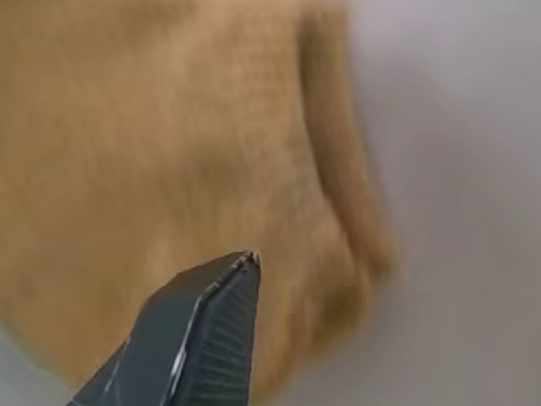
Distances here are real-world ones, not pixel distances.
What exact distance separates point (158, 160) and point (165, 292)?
0.188 feet

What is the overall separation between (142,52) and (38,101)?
24mm

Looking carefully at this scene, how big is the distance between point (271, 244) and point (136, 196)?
1.20 inches

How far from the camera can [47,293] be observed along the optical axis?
0.140 metres

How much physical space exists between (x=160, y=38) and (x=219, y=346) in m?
0.084

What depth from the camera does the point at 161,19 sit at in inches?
5.72

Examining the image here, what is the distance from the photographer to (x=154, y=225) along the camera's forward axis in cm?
13.3

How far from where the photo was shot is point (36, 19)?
0.151 m

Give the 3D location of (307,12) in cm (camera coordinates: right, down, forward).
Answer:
(0.8, -3.8, 13.6)

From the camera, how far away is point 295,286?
0.396ft

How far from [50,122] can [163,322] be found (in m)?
0.083

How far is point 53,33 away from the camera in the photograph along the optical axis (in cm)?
15.0

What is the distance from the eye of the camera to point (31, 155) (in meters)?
0.146

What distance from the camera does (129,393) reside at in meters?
0.068

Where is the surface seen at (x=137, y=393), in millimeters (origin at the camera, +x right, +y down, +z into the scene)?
(-13, 18, 68)

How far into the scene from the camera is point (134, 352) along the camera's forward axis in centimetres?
7.2

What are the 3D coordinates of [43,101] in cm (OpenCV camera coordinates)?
(-4.7, -2.1, 14.7)
